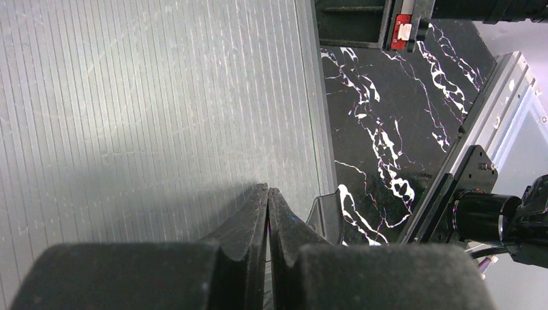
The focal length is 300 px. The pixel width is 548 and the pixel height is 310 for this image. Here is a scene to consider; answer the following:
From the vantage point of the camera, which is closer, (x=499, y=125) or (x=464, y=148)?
(x=464, y=148)

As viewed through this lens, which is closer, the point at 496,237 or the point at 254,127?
the point at 254,127

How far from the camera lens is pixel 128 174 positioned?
0.392ft

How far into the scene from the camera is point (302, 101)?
0.164 meters

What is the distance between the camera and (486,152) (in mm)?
429

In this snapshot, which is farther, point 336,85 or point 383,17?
point 336,85

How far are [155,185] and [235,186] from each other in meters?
0.037

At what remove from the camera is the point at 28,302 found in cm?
2.9

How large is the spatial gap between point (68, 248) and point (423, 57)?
0.419 m

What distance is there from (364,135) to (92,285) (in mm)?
315

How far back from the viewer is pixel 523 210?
0.293m

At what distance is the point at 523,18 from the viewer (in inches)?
6.71

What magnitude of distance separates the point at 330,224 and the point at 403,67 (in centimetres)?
26.3

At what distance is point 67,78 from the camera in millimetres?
110

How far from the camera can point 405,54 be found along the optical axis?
353mm

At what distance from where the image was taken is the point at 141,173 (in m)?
0.122

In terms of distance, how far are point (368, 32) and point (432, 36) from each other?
0.241 m

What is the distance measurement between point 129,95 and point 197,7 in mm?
53

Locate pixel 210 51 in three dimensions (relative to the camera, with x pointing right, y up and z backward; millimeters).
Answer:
(-30, 49, -138)

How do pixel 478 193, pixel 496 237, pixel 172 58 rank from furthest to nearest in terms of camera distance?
pixel 478 193
pixel 496 237
pixel 172 58

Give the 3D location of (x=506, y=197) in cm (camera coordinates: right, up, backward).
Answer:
(26.9, -4.9, -33.8)

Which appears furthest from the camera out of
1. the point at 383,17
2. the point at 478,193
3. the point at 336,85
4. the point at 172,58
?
the point at 478,193

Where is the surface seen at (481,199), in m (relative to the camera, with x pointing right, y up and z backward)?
(0.251, -0.054, -0.354)
